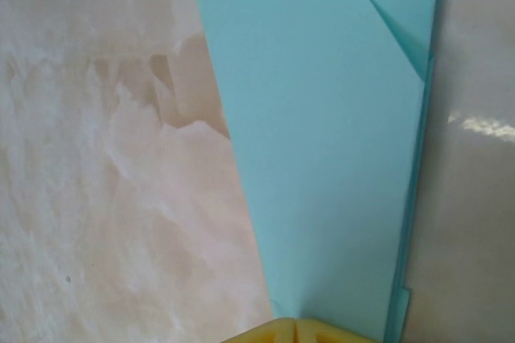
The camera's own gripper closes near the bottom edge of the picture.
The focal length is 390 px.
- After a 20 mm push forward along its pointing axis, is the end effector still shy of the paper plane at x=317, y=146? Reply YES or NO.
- NO
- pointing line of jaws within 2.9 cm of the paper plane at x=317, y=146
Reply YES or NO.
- NO
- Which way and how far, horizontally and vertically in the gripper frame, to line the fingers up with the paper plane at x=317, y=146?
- 4 mm to the right; 45 mm up
